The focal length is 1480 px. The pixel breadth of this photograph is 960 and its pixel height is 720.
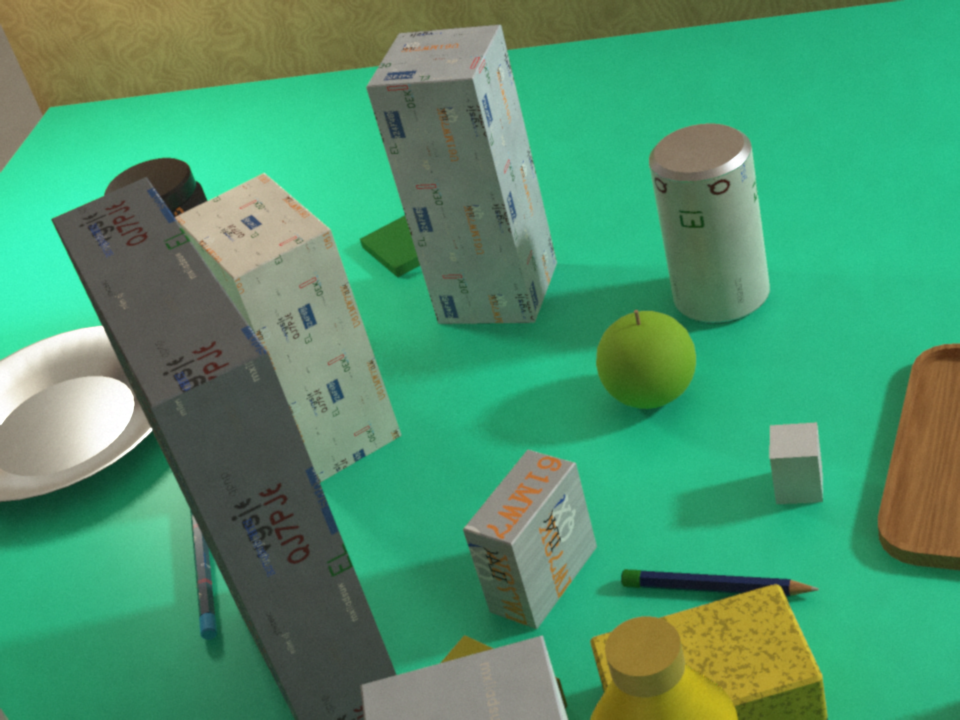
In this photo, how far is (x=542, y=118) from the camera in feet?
4.198

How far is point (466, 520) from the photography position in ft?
2.996

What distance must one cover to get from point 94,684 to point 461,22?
0.748 metres

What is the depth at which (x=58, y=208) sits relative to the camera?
4.431 ft

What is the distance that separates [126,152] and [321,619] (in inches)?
32.98

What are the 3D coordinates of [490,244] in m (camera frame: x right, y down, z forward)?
(0.007, -0.079, 1.018)

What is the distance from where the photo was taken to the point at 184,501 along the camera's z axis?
0.988 m

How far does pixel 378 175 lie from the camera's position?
126.7cm

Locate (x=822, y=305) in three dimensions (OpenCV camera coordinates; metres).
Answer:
(0.230, -0.037, 0.997)

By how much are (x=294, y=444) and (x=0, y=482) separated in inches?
19.13

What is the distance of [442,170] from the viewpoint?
38.88 inches

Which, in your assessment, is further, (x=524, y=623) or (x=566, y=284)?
(x=566, y=284)

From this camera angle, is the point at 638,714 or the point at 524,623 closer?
the point at 638,714

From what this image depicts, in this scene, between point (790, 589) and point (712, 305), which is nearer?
point (790, 589)

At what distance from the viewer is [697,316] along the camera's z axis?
3.298 feet

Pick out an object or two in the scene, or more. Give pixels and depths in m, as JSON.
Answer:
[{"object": "plate", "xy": [64, 413], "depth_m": 1.090}, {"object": "pencil", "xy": [709, 582], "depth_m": 0.819}]

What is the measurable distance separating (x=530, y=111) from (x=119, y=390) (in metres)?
0.438

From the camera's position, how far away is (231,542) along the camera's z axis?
0.633 meters
